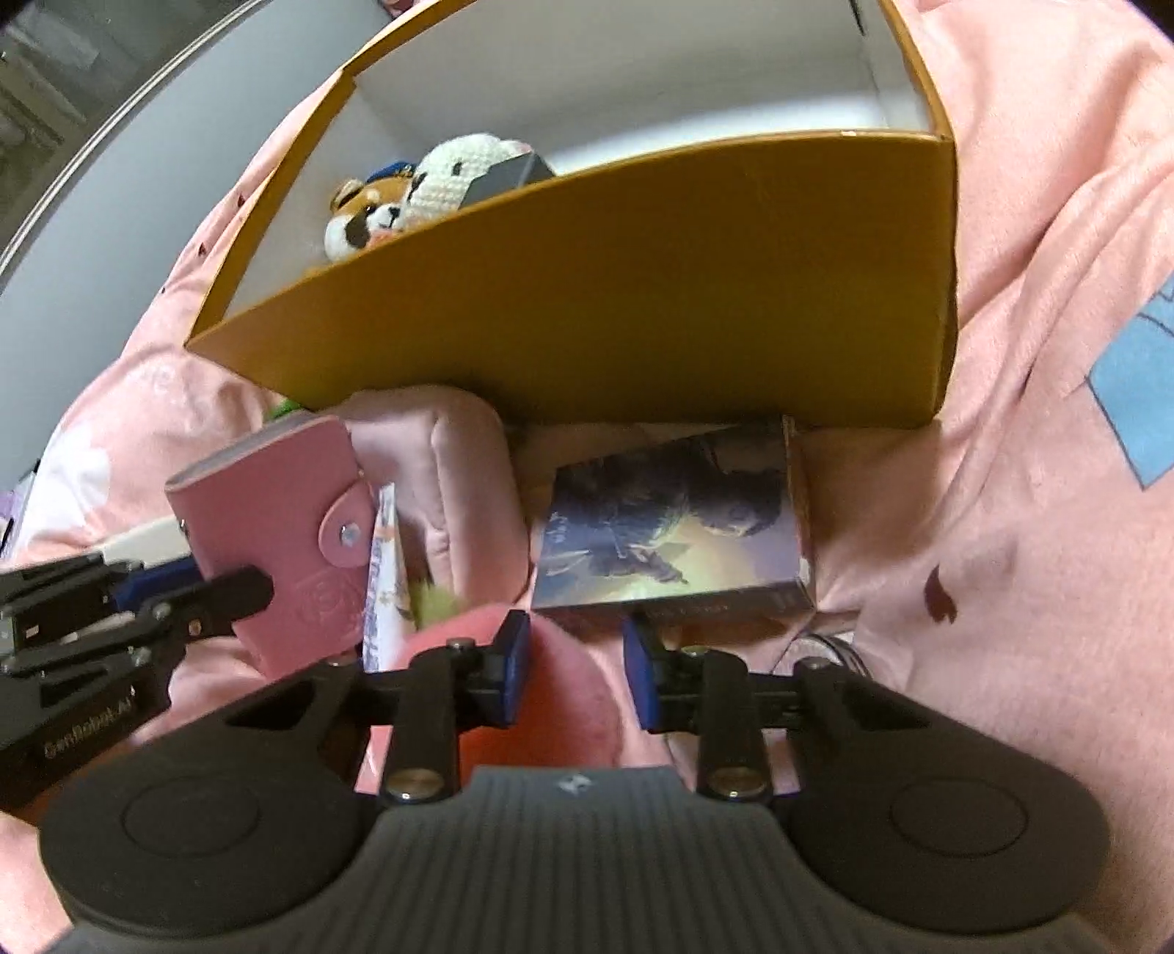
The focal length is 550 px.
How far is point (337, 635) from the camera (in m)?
0.20
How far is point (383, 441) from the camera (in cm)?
18.8
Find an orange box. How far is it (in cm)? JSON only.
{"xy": [735, 243], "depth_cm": 9.4}
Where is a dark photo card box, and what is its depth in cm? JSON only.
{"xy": [695, 528], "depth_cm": 15.7}
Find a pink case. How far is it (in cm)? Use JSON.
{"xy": [283, 501], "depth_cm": 17.7}
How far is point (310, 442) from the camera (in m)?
0.18
